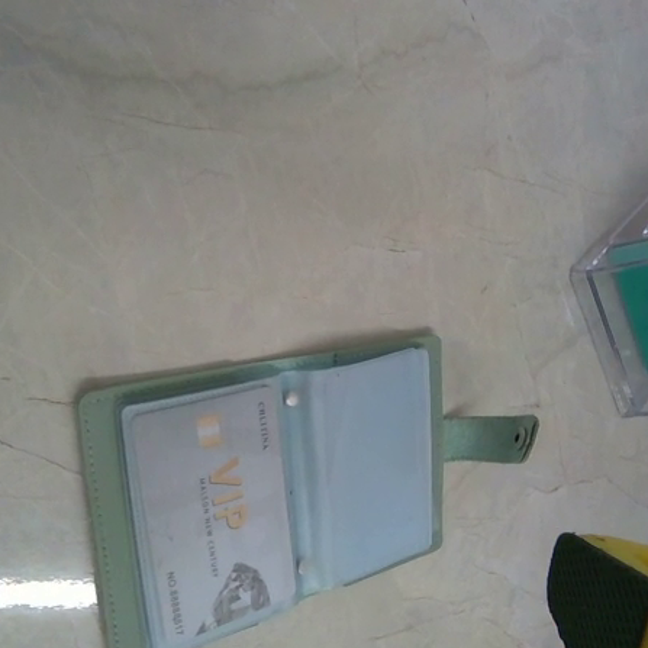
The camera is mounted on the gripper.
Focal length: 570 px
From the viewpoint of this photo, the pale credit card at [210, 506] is 20.5 centimetres away.
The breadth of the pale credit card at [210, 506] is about 5.7 centimetres.
